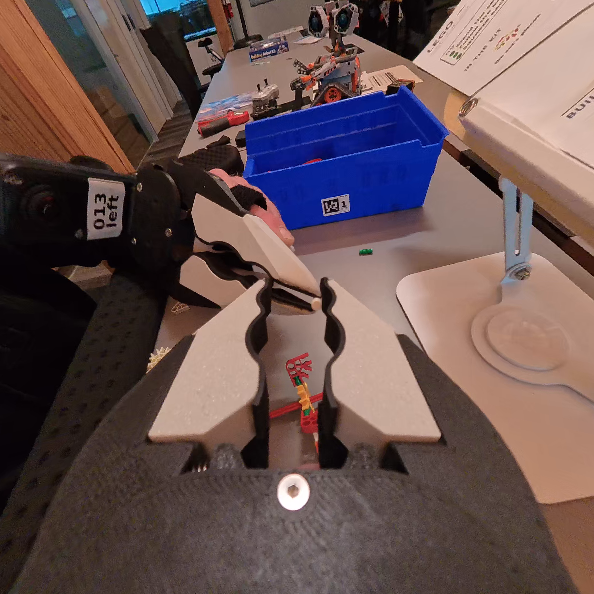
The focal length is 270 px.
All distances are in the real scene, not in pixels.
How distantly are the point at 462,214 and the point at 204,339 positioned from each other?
1.364ft

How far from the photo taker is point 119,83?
11.635ft

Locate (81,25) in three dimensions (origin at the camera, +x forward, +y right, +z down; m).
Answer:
(3.267, -2.532, -3.157)

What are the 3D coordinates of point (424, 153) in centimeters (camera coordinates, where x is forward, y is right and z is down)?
(34.5, 15.9, -17.8)

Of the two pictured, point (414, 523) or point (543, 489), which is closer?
point (414, 523)

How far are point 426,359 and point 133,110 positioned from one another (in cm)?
501.9

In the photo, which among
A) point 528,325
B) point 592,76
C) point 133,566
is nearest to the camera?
point 133,566

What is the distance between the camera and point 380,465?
0.210ft

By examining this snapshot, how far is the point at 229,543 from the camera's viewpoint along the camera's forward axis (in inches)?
1.63

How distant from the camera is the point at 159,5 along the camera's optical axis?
4.54 metres

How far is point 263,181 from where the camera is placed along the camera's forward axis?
0.36 metres

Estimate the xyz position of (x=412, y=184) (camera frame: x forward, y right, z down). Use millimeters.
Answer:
(381, 159, -154)

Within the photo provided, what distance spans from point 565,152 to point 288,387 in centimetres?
25.9

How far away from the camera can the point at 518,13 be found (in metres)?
0.20

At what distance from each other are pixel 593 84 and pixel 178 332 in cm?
40.2

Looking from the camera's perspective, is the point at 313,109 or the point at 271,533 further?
the point at 313,109

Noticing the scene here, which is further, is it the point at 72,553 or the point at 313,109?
the point at 313,109

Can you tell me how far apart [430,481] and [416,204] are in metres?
0.42

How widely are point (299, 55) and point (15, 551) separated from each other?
1769 mm

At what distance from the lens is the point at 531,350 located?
236 millimetres

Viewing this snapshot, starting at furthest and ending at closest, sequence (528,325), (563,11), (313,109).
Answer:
(313,109), (528,325), (563,11)

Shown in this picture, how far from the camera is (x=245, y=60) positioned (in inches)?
62.68

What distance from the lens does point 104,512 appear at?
48 millimetres
